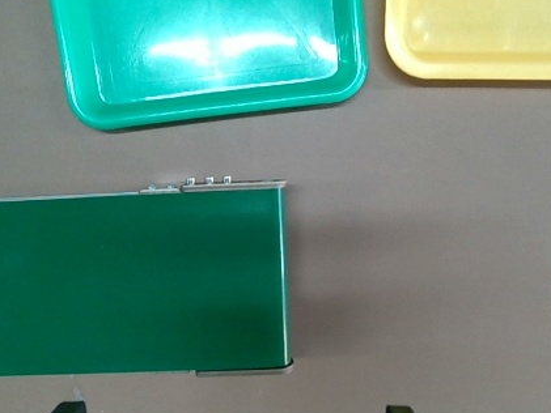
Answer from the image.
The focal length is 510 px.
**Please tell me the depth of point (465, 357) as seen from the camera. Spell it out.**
Four hundred eighty-six millimetres

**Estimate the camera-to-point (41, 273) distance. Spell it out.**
Four hundred two millimetres

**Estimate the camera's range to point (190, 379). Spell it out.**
Four hundred ninety-one millimetres

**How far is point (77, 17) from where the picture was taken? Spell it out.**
Four hundred thirty-four millimetres

